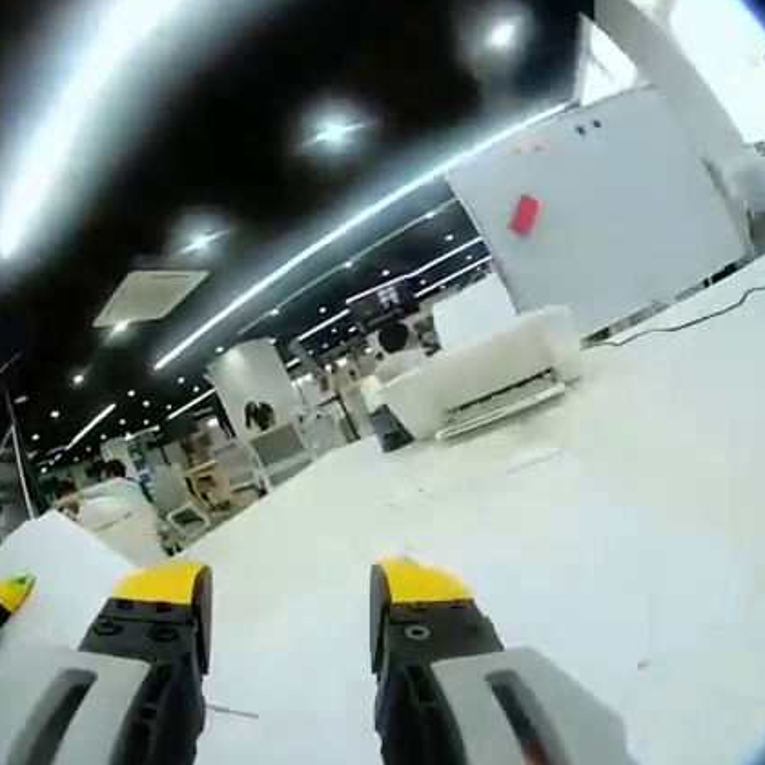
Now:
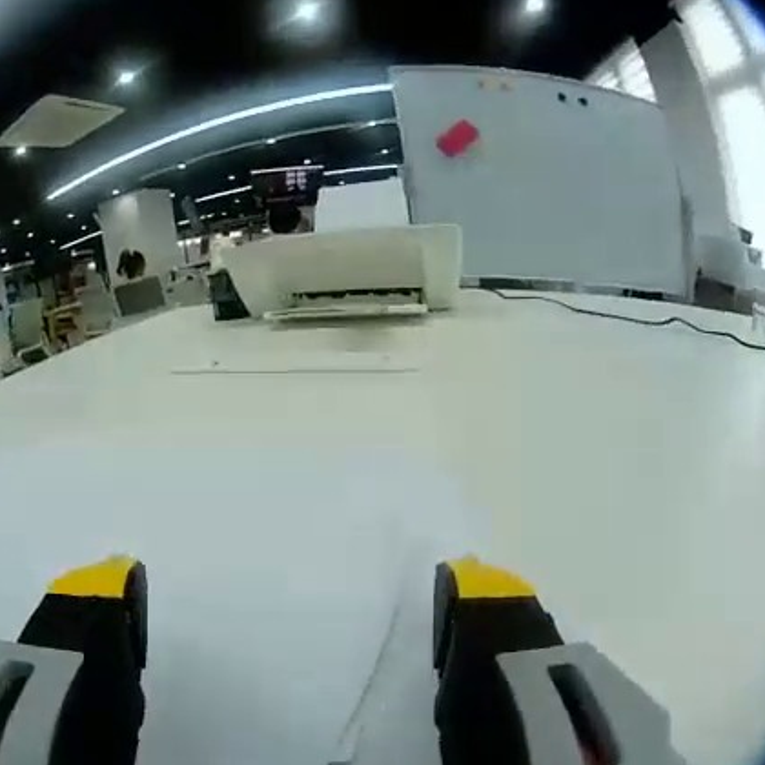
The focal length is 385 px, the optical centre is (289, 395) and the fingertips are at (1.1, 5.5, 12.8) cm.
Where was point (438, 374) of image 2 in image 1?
[600, 439]
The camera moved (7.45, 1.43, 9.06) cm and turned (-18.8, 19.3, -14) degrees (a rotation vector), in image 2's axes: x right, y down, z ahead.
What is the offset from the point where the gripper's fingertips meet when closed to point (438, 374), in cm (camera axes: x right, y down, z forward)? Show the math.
Same point in image 1: (600, 439)
Lens distortion: too large to triangulate
Depth by eye ≈ 33.5 cm
Right of the camera ≈ 13.6 cm
Down from the camera ≈ -2.0 cm
Offset = (right, down, depth) − fingertips = (13.6, -2.0, 33.5) − (1.1, 5.5, 12.8) = (12.5, -7.5, 20.7) cm
If I closed now, would that point be between the fingertips? no
